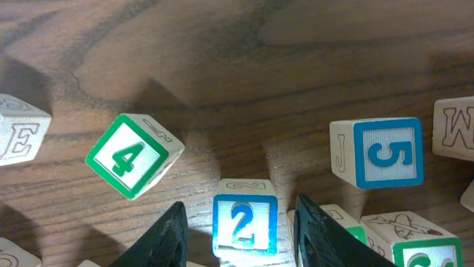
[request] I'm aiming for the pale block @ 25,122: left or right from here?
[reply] From what I can see, left.
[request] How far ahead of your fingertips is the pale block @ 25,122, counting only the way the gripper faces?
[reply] Close to 4.4 centimeters.
